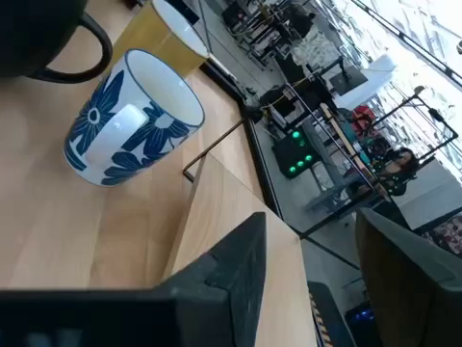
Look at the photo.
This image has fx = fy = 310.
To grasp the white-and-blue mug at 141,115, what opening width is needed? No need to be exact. around 7 centimeters
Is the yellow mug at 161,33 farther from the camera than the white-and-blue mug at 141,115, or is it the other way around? the yellow mug
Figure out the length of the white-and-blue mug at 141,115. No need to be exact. around 12 centimeters
